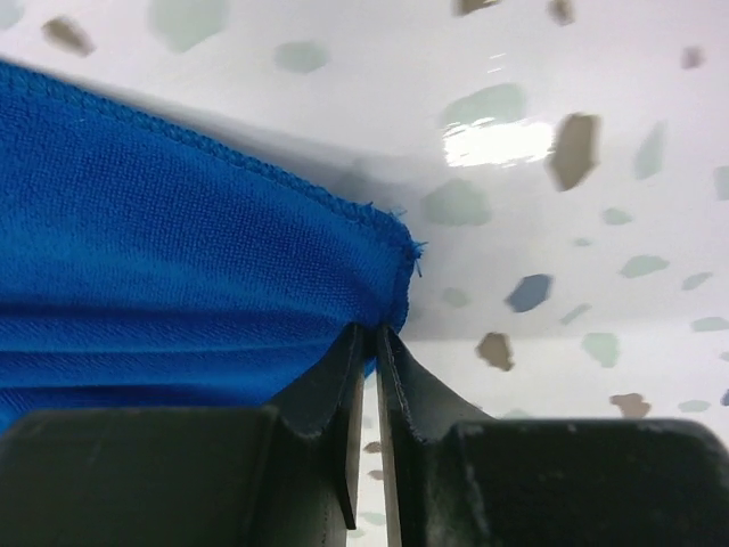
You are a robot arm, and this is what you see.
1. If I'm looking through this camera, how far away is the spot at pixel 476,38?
10.4 centimetres
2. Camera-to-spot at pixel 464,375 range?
16.4 centimetres
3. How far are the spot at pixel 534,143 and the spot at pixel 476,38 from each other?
3.1 centimetres
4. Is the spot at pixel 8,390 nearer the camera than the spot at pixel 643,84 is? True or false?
false
